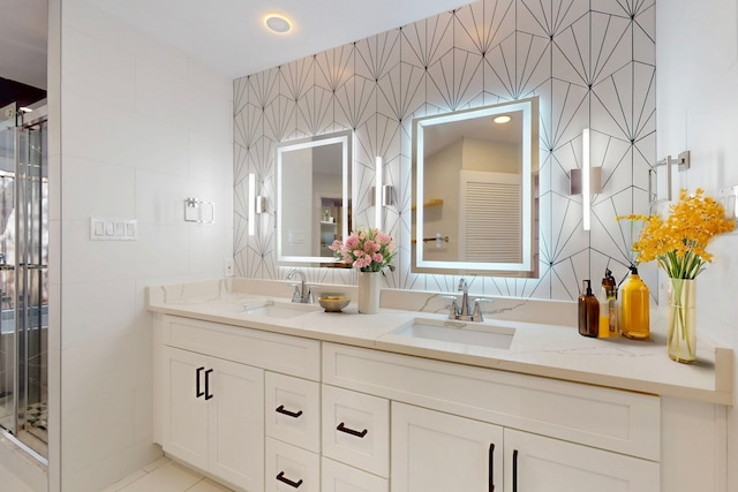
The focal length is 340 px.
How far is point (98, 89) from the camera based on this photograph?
1.68 meters

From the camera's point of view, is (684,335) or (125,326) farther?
(125,326)

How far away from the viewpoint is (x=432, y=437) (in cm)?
114

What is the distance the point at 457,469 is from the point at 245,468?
100 cm

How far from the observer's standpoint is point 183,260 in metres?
2.09

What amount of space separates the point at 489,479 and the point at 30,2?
2.81m

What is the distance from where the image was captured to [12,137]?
6.46 ft

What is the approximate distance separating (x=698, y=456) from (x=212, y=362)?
69.7 inches

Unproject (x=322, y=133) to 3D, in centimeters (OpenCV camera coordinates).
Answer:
(-29, -69, 210)

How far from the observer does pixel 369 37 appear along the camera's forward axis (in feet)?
6.35

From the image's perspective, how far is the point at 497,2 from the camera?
1618mm

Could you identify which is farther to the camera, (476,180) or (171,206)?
(171,206)

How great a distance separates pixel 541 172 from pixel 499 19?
0.76 meters

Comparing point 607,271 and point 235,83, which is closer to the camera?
point 607,271

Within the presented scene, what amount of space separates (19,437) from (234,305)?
4.59 ft

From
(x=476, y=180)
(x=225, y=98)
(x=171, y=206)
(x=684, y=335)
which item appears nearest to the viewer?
(x=684, y=335)

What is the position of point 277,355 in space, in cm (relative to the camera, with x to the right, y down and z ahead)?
(-39, 47, 147)

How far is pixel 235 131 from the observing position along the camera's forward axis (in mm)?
2422

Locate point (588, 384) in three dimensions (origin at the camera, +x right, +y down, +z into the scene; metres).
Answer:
(0.60, 0.38, 0.94)

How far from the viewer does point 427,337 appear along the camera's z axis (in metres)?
1.57

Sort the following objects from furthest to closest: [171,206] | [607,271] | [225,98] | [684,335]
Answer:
[225,98]
[171,206]
[607,271]
[684,335]

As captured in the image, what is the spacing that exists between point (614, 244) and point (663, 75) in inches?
25.7

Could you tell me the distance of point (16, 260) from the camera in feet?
6.44
